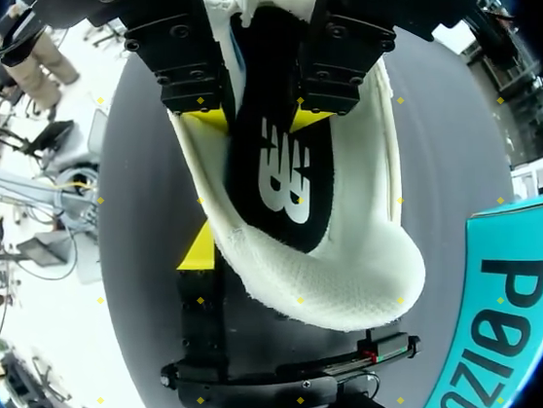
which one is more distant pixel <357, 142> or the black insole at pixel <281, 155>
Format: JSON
{"answer": "black insole at pixel <281, 155>"}
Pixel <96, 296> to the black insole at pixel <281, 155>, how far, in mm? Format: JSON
{"answer_mm": 1271}
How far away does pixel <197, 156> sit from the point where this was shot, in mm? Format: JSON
{"answer_mm": 85}
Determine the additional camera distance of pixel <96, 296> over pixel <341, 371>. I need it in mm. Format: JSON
{"answer_mm": 664}
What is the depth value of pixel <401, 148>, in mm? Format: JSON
{"answer_mm": 165}
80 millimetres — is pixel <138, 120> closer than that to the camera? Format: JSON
{"answer": false}
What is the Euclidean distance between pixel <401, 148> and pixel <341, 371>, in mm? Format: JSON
{"answer_mm": 188}
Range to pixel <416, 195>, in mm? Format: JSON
{"answer_mm": 160}
